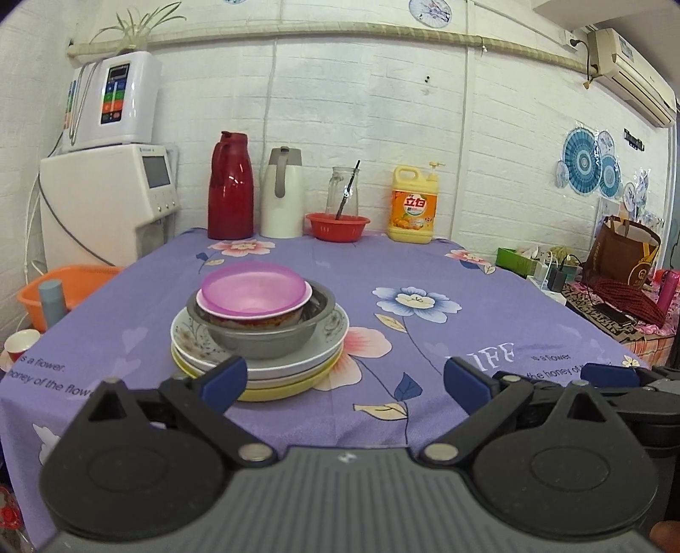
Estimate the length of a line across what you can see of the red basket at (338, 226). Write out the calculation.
True size ≈ 15.0 cm
Opposite edges: (309, 226), (363, 230)
Size in pixels = √((363 - 309)² + (230 - 226)²) = 54 px
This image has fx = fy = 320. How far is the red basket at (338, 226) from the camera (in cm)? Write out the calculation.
Distance = focal length · true size / size in pixels = 320 · 15.0 / 54 = 88.9 cm
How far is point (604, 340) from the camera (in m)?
0.383
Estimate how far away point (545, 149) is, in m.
1.032
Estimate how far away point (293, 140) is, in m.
0.907
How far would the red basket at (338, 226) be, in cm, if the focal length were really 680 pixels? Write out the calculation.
Distance = focal length · true size / size in pixels = 680 · 15.0 / 54 = 188.9 cm
